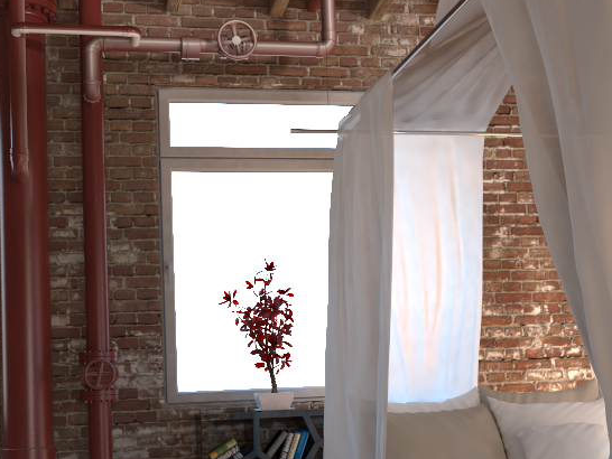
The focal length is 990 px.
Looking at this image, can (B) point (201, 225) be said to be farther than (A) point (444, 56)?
Yes

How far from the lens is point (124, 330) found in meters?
5.33

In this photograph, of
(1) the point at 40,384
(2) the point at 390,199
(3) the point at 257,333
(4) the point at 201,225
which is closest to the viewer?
(2) the point at 390,199

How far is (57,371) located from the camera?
522cm

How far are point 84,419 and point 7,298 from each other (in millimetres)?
784

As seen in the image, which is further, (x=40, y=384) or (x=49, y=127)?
(x=49, y=127)

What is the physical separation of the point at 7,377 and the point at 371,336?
2054 millimetres

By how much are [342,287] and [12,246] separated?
186 centimetres

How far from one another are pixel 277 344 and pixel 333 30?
5.60ft

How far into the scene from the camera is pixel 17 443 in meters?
4.83

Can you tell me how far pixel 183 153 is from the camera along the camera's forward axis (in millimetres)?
5626

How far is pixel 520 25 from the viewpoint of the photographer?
8.64 feet

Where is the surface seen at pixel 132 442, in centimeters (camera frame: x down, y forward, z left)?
(115, 524, 93)

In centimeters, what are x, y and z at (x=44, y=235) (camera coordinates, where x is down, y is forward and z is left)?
(3, 506, 134)

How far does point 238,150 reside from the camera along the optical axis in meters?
5.70

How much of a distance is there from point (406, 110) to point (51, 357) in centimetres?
220

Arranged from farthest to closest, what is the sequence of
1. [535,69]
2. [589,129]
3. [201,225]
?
1. [201,225]
2. [535,69]
3. [589,129]

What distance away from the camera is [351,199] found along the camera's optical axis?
3.96 m

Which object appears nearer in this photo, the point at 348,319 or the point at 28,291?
the point at 348,319

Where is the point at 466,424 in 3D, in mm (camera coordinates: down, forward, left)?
(814, 4064, -673)

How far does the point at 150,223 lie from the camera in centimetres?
545

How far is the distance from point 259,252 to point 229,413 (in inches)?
39.9

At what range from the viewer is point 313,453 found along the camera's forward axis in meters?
5.14
